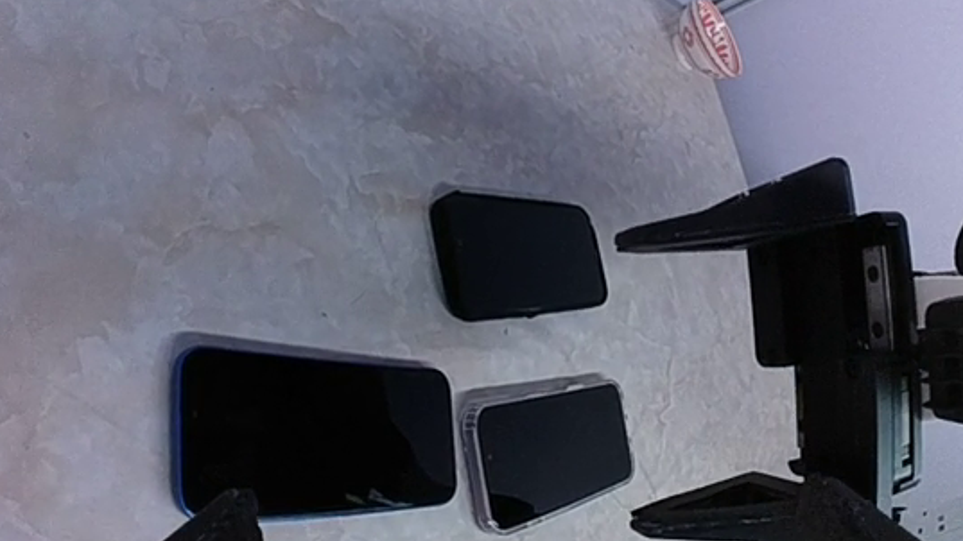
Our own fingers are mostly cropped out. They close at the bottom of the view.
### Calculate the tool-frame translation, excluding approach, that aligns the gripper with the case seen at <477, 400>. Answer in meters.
left 0.02 meters / down 0.16 meters

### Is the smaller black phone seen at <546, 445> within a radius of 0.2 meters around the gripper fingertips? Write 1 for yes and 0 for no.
0

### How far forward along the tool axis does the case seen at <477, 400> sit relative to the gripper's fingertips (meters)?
0.20 meters

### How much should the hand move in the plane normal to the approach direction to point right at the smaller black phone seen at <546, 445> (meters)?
right 0.01 meters / down 0.19 meters

